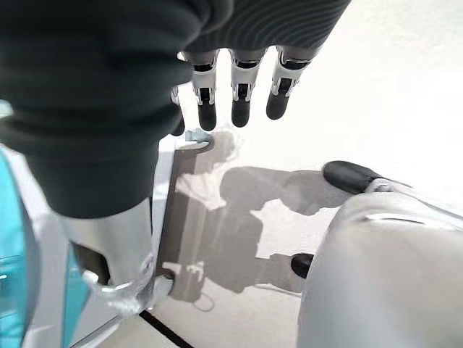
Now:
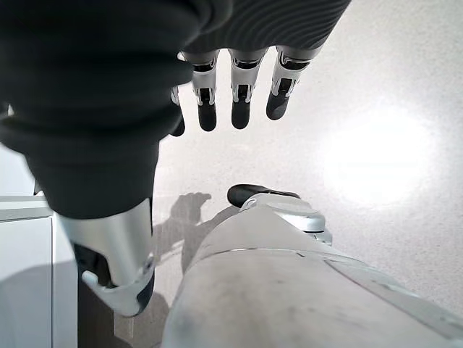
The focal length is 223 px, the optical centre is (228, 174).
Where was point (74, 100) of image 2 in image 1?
on the gripper
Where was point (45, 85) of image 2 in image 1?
on the gripper
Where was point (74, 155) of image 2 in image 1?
on the gripper
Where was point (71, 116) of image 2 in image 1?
on the gripper
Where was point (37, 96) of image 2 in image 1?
on the gripper
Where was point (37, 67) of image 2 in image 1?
on the gripper
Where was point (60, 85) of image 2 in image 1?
on the gripper
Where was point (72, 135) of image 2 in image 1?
on the gripper
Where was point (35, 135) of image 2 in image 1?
on the gripper
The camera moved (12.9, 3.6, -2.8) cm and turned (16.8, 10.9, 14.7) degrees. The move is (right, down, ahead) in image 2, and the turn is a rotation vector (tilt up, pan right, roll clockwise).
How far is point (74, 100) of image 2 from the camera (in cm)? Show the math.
Match in image 1: it moves with the camera, so can't triangulate
Depth by eye: about 4.6 cm
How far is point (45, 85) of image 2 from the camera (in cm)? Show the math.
Match in image 1: it moves with the camera, so can't triangulate
Depth by eye: about 4.4 cm
